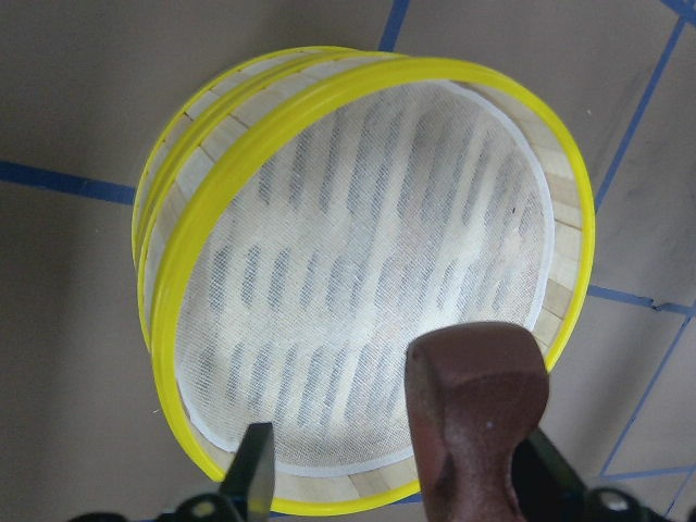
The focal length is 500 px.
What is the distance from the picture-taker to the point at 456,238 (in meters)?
0.27

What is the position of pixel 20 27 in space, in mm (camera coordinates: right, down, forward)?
(-149, -106, 226)

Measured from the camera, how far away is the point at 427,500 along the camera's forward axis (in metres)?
0.16

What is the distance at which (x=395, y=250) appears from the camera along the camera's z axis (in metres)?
0.25

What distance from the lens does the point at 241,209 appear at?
0.21m

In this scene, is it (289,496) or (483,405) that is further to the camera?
(289,496)

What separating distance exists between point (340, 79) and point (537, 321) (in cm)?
18.8

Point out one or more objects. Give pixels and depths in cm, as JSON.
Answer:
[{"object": "bun", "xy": [479, 424], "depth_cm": 13.5}]

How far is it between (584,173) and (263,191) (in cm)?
15.8

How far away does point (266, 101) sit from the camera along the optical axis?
19.5cm

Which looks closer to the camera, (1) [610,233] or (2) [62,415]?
(2) [62,415]

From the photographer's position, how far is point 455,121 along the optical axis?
9.40 inches

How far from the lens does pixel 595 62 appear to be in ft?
1.22

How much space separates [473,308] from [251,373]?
0.13 m

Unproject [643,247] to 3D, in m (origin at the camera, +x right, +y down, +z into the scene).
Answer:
(0.281, -0.015, 0.485)

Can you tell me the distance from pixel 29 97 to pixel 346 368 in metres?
0.20

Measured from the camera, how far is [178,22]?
25.1 cm

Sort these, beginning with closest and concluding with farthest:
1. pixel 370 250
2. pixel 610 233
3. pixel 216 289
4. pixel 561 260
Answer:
pixel 216 289
pixel 370 250
pixel 561 260
pixel 610 233
